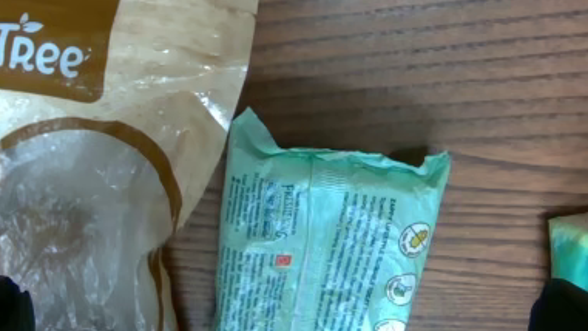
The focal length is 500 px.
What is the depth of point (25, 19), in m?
0.159
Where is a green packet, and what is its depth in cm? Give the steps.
Pixel: (331, 212)
Edge pixels: (219, 257), (418, 282)
Size in pixels = sqrt((418 - 219)^2 + (282 - 257)^2) = 201 px
Actual size: about 7.0 cm
Distance from the camera = focal length * actual size / size in pixels = 500 * 7.0 / 201 = 17.4 cm
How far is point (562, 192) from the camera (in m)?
0.190
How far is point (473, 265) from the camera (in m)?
0.199
